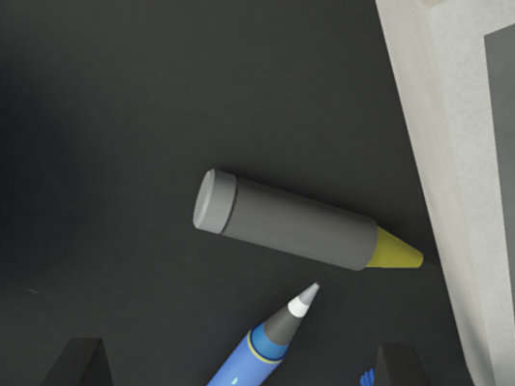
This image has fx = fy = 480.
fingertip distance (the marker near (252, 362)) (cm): 6
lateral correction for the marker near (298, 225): right
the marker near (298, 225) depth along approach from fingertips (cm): 3
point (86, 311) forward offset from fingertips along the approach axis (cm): 5
